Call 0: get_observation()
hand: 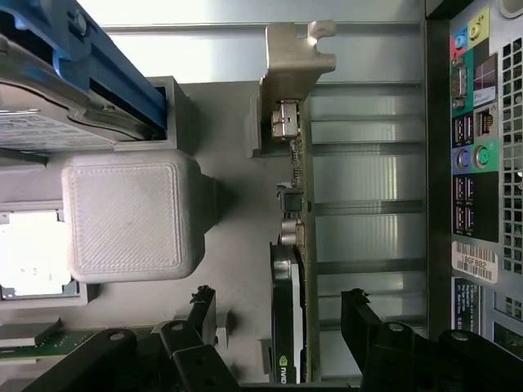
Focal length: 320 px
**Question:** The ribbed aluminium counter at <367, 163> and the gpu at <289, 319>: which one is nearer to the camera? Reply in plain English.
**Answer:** The ribbed aluminium counter at <367, 163> and the gpu at <289, 319> differ in depth, and the closer of them is the gpu.

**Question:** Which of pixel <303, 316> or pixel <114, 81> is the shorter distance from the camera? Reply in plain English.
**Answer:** Between pixel <114, 81> and pixel <303, 316>, the nearer to the camera turns out to be pixel <114, 81>.

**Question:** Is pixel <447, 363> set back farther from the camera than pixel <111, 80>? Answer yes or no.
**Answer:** no

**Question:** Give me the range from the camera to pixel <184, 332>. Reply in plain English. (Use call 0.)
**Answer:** Pixel <184, 332> appears at a camera distance of 9.8 centimetres.

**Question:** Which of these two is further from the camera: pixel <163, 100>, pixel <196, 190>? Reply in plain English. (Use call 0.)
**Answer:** Comparing pixel <196, 190> and pixel <163, 100>, the more distant object is pixel <163, 100>.

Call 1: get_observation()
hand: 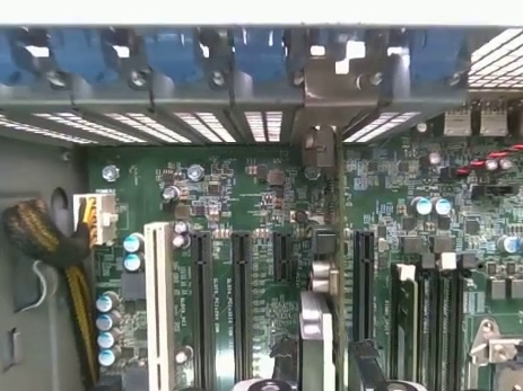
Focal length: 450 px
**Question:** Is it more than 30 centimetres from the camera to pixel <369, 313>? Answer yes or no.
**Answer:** no

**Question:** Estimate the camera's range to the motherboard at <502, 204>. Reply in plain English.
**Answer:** Along the camera's viewing axis, the motherboard at <502, 204> is 22.3 centimetres out.

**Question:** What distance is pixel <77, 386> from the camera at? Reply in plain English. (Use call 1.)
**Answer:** Pixel <77, 386> is at a depth of 22.4 centimetres.

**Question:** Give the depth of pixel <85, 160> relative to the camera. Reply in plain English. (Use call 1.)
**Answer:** The camera sees pixel <85, 160> at a depth of 23.2 centimetres.

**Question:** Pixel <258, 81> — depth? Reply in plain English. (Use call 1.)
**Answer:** The camera is separated from pixel <258, 81> by 11.7 centimetres.

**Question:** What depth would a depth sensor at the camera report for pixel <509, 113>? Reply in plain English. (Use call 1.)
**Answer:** In camera coordinates, pixel <509, 113> has a depth of 21.5 centimetres.

